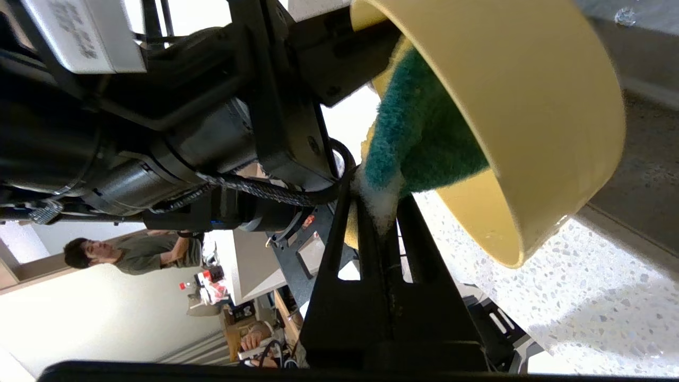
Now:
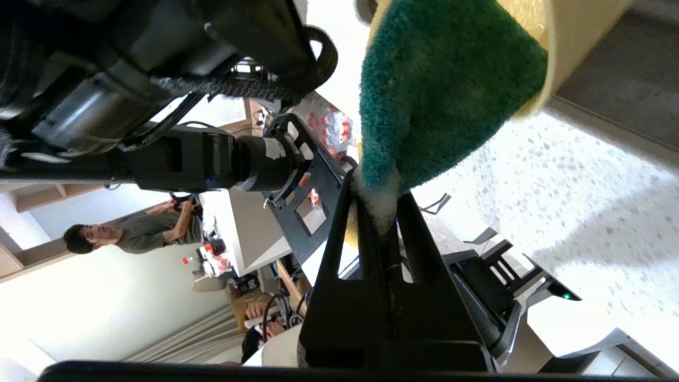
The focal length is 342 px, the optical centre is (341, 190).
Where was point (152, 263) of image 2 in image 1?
[148, 285]
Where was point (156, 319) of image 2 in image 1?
[147, 342]
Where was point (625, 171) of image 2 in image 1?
[617, 265]
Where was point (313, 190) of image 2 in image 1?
[315, 233]
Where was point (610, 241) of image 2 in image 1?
[604, 329]
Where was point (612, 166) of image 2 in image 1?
[605, 259]
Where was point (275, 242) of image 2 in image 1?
[273, 272]
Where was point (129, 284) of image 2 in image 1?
[123, 304]
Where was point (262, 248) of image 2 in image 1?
[260, 277]
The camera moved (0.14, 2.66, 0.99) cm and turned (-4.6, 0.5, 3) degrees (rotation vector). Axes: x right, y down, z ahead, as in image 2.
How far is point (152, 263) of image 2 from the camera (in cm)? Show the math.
In image 1: (148, 285)
Lens distortion: small
Without the rotation = (148, 285) rotated by (4.6, -0.5, -3) degrees = (152, 266)
Disparity in y = 266 − 263 = 3 px, too small to triangulate
Depth ≈ 357.6 cm
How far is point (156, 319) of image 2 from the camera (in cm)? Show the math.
In image 1: (147, 342)
Lens distortion: small
Without the rotation = (147, 342) rotated by (4.6, -0.5, -3) degrees = (157, 320)
Disparity in x = 157 − 156 = 1 px, too small to triangulate
Depth ≈ 389.6 cm
